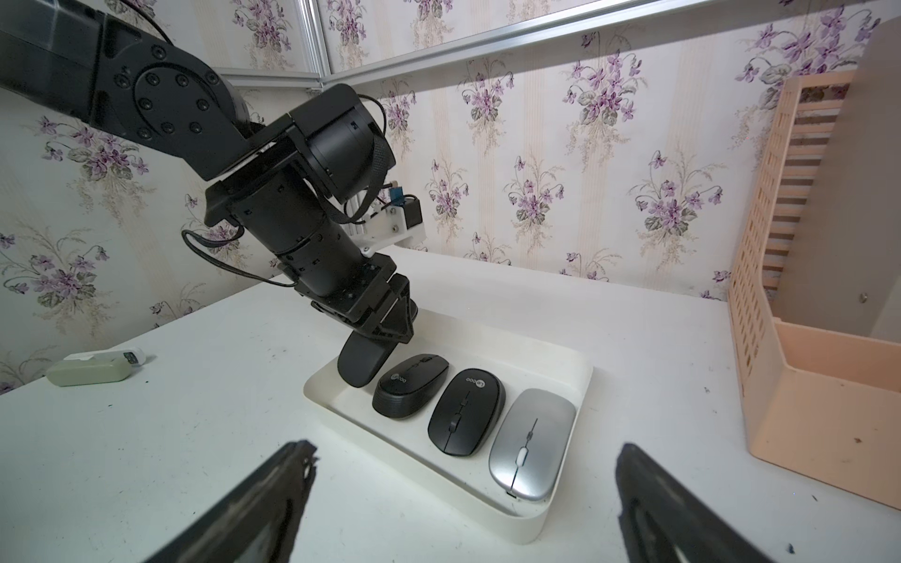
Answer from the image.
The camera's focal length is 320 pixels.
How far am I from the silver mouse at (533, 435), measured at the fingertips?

216 mm

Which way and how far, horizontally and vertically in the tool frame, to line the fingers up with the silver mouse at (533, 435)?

right: 71 mm, then down: 154 mm

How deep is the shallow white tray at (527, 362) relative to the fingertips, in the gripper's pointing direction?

239 mm

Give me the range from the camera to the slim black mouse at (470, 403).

316 mm

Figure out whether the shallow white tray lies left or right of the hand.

right

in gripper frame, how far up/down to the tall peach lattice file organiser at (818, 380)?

down: 68 mm

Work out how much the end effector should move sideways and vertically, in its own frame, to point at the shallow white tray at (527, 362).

right: 88 mm, then down: 166 mm

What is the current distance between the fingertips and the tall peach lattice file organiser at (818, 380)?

282 mm

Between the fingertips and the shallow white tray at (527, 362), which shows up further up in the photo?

the shallow white tray at (527, 362)

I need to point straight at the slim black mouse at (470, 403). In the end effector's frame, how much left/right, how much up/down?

right: 16 mm, then down: 157 mm

